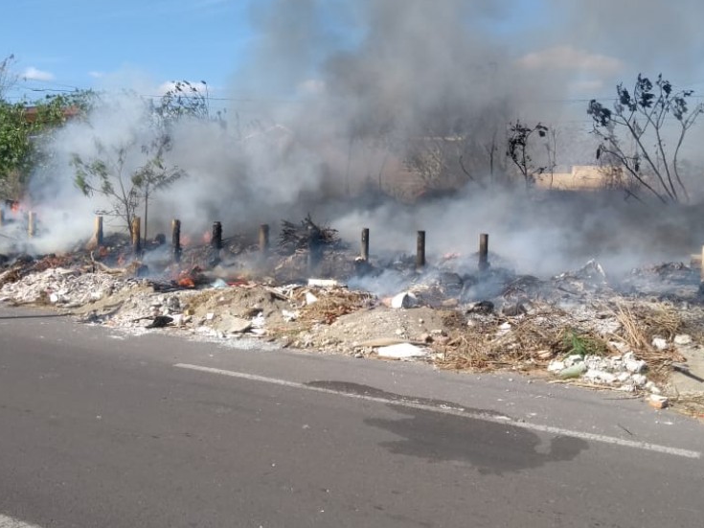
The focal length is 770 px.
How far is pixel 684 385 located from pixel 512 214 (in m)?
7.18

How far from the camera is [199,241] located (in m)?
11.8

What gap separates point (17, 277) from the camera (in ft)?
33.2

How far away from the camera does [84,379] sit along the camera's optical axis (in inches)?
201

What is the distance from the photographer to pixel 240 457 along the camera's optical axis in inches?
141

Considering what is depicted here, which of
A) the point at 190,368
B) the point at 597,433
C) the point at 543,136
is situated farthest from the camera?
the point at 543,136

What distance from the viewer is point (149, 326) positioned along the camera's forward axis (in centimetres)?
729

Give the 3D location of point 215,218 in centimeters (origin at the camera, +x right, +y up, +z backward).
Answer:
(-220, 73, -1246)

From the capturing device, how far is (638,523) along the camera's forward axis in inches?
116

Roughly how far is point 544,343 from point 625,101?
7.18 meters

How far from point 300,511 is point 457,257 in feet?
24.3

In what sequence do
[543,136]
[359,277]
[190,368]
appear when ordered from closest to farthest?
[190,368]
[359,277]
[543,136]

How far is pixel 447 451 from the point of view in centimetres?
373

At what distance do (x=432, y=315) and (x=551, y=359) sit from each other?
135 cm

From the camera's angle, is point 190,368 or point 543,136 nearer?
point 190,368

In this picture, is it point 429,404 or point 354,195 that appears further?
point 354,195

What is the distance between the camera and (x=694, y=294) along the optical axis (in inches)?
293

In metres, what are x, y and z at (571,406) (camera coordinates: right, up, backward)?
(1.33, -0.86, -4.62)

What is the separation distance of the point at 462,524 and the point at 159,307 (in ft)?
17.8

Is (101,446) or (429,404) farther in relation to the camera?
(429,404)

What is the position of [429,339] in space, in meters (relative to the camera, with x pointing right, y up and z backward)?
(0.64, -0.62, -6.32)

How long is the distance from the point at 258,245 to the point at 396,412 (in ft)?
22.7

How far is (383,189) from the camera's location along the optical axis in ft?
46.3
